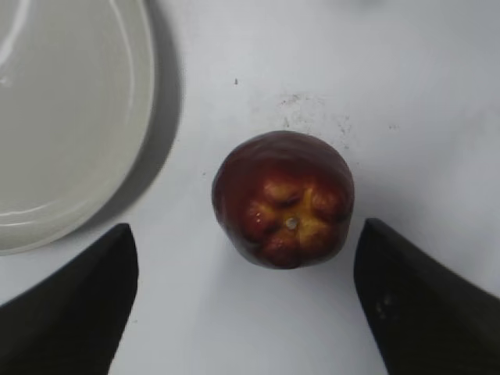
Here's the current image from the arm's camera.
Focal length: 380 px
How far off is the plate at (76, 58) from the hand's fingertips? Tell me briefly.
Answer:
The distance separating the plate at (76, 58) from the fingertips is 10.4 cm.
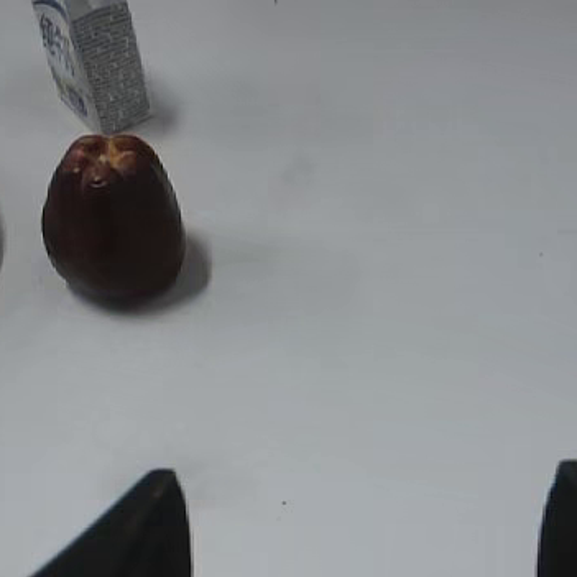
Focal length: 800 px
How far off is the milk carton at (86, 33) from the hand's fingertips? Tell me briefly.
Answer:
The distance separating the milk carton at (86, 33) from the fingertips is 41.3 cm.
